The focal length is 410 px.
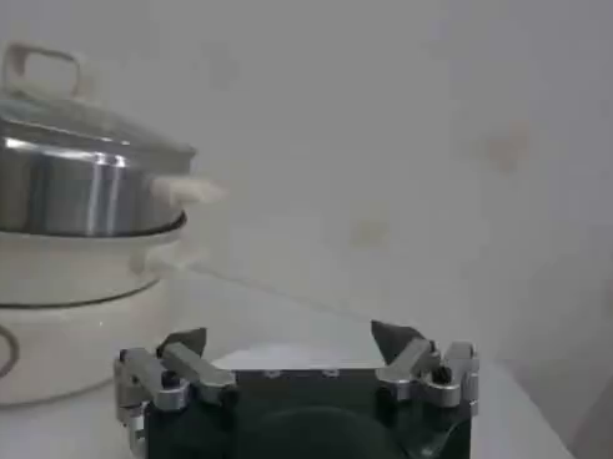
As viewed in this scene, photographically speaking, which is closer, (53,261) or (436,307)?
(53,261)

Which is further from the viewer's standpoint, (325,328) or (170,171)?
(325,328)

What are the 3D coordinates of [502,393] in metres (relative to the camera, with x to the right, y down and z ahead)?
(0.276, 0.232, 0.592)

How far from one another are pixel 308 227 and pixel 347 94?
0.217m

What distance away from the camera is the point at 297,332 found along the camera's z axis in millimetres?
581

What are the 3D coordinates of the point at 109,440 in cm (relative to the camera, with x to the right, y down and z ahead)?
(-15.3, 16.4, 29.9)

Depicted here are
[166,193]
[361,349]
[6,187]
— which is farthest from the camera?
[361,349]

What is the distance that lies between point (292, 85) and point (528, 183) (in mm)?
382

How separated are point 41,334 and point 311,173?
1.503ft

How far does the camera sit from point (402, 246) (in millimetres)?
663

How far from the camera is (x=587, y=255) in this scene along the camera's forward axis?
2.066ft

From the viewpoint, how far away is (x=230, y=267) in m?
0.705

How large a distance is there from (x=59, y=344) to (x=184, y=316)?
0.237 m

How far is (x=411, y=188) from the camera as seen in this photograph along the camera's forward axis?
2.114ft

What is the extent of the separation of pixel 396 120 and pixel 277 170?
0.199 meters

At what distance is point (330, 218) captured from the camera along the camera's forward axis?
2.197ft

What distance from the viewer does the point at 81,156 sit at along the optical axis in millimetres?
271

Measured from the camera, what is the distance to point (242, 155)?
0.676 m

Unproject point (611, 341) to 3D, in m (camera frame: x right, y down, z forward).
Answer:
(0.461, 0.170, 0.649)

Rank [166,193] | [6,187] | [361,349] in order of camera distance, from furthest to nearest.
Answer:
[361,349] → [166,193] → [6,187]

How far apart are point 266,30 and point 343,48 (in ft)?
0.407

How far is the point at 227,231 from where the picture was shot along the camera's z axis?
2.281 ft
